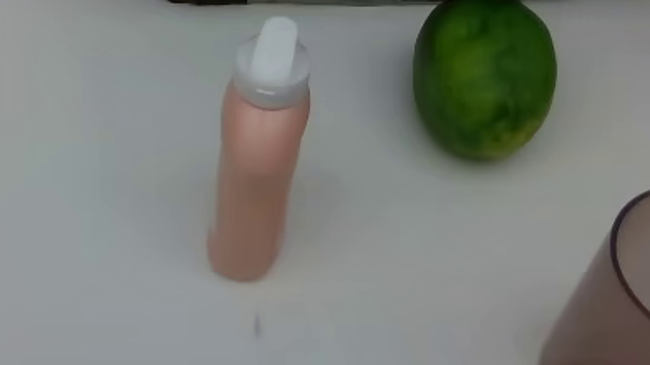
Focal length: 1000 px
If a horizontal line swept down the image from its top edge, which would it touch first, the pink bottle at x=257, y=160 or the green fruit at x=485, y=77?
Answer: The green fruit
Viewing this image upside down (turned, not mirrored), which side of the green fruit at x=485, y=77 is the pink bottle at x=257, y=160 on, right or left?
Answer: Right
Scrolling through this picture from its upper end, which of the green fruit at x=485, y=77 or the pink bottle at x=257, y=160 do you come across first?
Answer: The green fruit
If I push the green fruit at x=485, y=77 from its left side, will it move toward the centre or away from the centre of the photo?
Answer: Away from the centre
